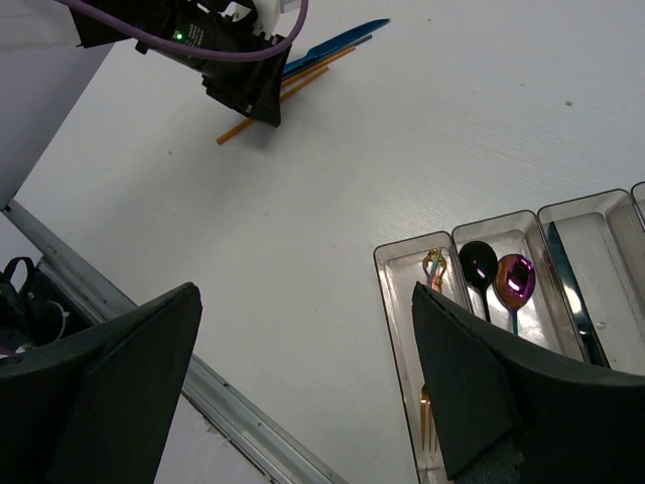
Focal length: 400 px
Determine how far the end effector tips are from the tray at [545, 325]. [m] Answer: 0.341
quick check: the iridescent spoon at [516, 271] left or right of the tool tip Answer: right
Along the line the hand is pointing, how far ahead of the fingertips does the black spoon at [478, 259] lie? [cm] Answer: 17.0
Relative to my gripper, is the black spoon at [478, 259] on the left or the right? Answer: right
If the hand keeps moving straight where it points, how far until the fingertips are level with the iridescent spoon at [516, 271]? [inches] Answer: 5.9
